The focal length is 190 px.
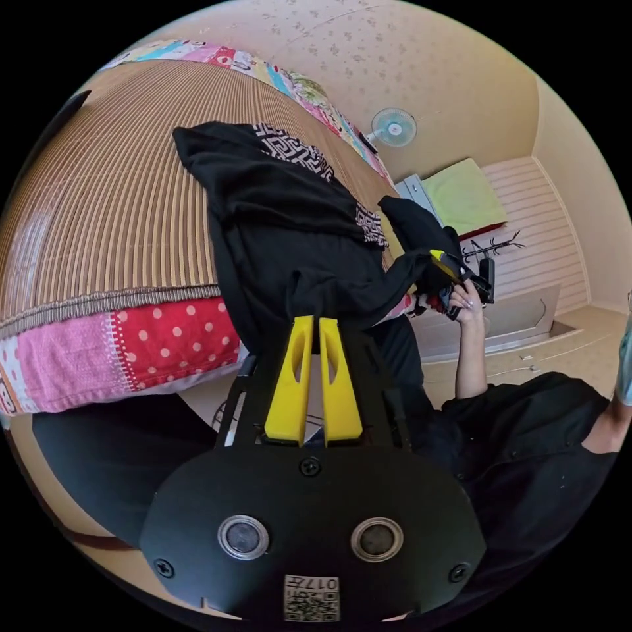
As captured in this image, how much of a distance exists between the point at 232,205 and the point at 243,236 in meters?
0.042

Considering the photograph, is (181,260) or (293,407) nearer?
(293,407)

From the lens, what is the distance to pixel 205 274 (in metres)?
0.159

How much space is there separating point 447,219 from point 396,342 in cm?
236.6

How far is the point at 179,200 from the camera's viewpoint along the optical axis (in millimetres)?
144

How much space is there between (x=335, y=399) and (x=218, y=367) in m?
0.180

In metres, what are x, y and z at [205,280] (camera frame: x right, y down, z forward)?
(-0.110, -0.043, 0.159)

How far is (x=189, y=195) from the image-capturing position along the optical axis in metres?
0.152

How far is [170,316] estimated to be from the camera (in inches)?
5.38

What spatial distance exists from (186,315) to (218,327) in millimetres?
37

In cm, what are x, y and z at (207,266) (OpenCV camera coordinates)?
(-11.2, -5.8, 16.3)

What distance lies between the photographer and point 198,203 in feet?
0.527

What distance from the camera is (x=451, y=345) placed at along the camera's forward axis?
2193 mm

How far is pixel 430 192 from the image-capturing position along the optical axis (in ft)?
6.068

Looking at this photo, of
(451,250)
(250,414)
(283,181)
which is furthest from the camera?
(451,250)

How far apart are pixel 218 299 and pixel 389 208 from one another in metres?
0.730

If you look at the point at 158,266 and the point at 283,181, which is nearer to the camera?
the point at 158,266

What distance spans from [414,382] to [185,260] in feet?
1.966

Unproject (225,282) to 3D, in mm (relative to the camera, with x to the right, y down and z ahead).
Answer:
(-89, -39, 161)

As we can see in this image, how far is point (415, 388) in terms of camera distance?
0.487m

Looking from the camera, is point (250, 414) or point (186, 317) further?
point (186, 317)

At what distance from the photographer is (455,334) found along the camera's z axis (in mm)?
2122

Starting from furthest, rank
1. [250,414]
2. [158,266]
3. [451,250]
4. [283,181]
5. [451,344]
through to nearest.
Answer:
[451,344], [451,250], [283,181], [158,266], [250,414]
